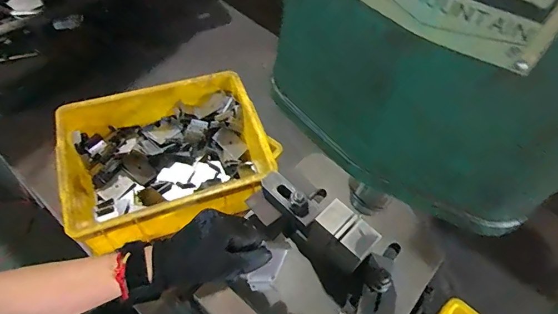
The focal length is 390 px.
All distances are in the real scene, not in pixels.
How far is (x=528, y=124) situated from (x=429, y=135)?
0.037 metres

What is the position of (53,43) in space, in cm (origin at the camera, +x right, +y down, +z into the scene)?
(-56.7, -28.6, 98.1)

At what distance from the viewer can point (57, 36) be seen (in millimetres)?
985

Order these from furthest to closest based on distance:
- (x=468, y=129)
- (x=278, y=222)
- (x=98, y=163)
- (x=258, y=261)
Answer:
(x=98, y=163), (x=278, y=222), (x=258, y=261), (x=468, y=129)

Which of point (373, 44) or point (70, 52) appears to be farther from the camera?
point (70, 52)

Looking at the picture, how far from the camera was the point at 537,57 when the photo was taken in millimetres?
133

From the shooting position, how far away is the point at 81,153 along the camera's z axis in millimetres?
684

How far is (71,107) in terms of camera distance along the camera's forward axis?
664 mm

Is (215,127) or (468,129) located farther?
(215,127)

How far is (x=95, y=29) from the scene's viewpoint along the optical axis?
3.408 feet

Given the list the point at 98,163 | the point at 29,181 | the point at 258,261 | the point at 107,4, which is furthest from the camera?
the point at 107,4

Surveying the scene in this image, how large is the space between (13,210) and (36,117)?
79.1 centimetres

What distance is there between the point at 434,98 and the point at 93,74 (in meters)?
1.016

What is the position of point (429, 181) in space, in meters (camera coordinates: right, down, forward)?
(0.073, 0.012, 0.188)

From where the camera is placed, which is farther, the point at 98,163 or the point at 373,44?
the point at 98,163

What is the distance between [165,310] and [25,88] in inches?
25.84

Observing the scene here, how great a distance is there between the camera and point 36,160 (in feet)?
3.041

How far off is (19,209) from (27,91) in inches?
30.79

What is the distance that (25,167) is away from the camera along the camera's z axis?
0.918 meters

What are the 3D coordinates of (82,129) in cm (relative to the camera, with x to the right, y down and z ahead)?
(-35.9, -5.0, 71.2)

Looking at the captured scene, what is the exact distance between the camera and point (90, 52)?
3.334ft

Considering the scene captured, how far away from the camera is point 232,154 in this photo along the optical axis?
763 millimetres

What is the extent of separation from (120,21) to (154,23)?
0.299 ft
